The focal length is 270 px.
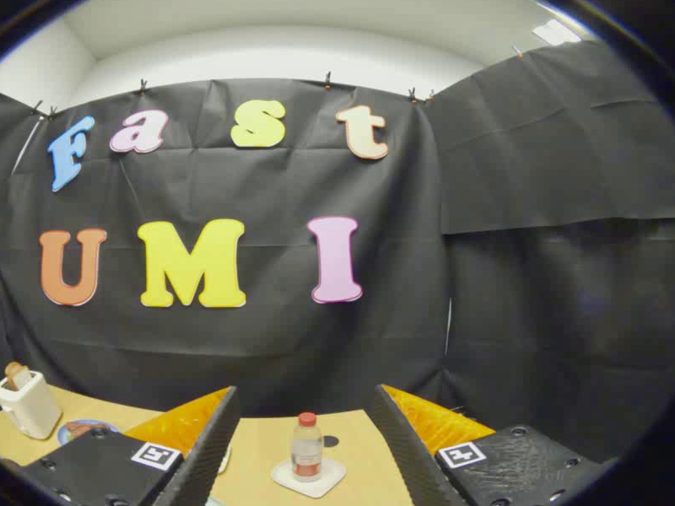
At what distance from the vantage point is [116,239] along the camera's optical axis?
0.669 metres

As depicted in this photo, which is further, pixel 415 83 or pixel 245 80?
pixel 415 83

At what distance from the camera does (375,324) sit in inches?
34.84

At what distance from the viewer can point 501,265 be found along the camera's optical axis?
74.2 centimetres

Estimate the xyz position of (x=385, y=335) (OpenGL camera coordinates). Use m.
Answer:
(0.167, -0.318, -0.879)

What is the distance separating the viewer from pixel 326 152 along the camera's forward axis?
95.4 cm

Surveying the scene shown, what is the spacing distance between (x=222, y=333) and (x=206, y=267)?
0.237 metres

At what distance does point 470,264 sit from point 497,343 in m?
0.324

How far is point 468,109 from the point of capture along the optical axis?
823mm

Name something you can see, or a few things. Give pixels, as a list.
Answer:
- white coaster (315, 488)
- white toaster (27, 403)
- wooden table (358, 500)
- small dish (83, 429)

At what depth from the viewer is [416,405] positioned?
4.37 inches

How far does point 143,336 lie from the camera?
0.641 meters

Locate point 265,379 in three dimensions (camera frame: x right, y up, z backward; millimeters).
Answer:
(-220, -455, -742)

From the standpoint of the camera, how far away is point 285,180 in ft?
2.953

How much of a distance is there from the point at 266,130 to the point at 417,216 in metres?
0.668

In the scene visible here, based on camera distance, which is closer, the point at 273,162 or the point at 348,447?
the point at 348,447

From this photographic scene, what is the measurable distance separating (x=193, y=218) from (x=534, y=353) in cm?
113.4

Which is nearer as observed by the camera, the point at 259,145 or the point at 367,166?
the point at 259,145
